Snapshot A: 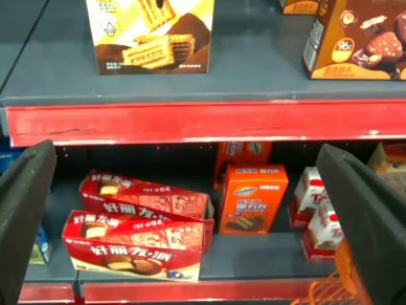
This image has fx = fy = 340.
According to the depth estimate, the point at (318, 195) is 67.4 centimeters from the camera.
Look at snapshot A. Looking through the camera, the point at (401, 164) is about 61.2 centimeters away.
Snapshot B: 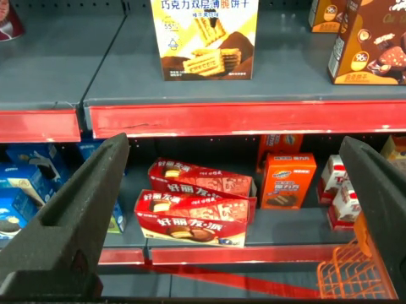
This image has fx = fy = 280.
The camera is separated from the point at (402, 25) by 29.9 centimeters.
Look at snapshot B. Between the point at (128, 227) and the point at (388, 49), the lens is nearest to the point at (388, 49).
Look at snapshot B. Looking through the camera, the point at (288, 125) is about 34.9 centimeters away.
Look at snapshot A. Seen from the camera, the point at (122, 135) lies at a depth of 33.2 centimeters.
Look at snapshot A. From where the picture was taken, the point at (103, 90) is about 33.2 centimeters away.
